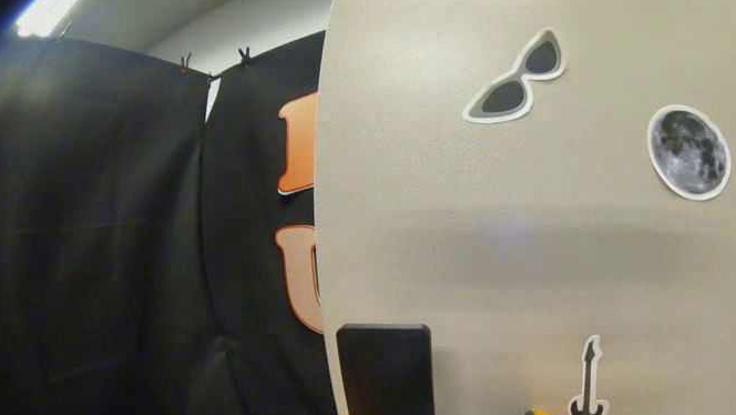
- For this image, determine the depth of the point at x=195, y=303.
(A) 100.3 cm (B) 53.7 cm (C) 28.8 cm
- A
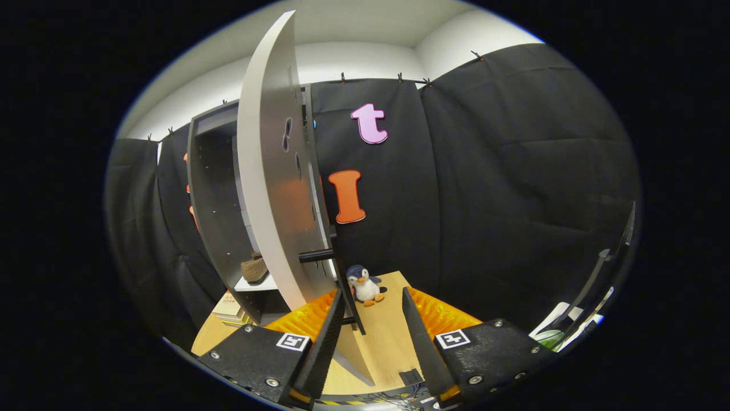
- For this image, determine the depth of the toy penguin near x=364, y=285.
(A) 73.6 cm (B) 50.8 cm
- A
